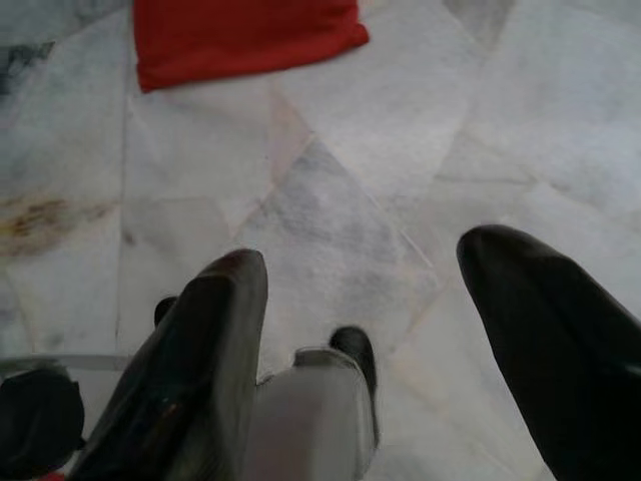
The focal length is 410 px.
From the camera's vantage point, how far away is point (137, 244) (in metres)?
0.713

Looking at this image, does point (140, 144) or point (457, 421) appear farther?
point (140, 144)

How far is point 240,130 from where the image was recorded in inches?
27.40

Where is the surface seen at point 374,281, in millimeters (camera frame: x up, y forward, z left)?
(-76, 652, -90)

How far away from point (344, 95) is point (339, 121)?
0.145 feet

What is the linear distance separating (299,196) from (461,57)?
341mm

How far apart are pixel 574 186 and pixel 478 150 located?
0.497 ft

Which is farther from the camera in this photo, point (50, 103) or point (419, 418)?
point (50, 103)

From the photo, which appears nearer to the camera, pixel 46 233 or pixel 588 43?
pixel 588 43

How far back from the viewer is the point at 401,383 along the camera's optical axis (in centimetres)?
63.6

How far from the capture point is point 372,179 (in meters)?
0.661

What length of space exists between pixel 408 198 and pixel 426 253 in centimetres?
9.0

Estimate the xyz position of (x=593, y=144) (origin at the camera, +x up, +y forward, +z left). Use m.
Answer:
(0.134, 0.613, -0.417)

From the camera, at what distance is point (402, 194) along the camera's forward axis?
2.139ft

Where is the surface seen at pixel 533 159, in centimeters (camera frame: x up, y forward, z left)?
(11.3, 62.5, -33.2)

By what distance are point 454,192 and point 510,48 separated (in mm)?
243

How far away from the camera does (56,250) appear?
73.6 centimetres

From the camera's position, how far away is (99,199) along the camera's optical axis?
0.730 m

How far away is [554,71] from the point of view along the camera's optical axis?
627 mm

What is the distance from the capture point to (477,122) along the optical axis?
64.0 cm

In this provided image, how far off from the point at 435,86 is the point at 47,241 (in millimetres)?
728
